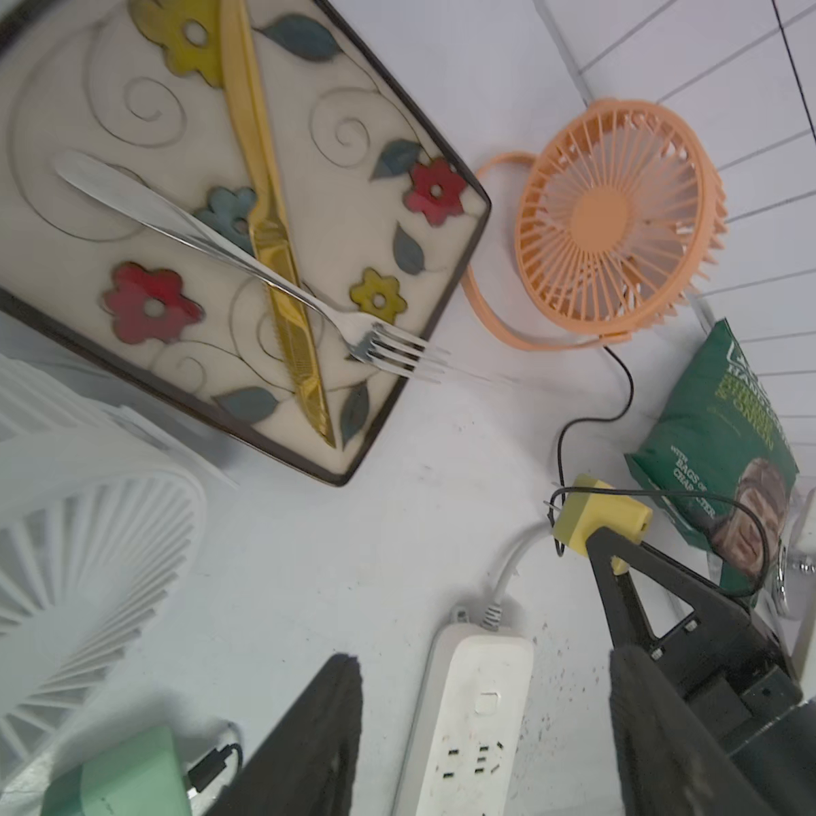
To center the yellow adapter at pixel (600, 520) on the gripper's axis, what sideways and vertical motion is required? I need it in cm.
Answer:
7.5cm to the right, then 7.3cm down
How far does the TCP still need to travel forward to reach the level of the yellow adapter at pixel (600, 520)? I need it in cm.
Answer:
13.1cm
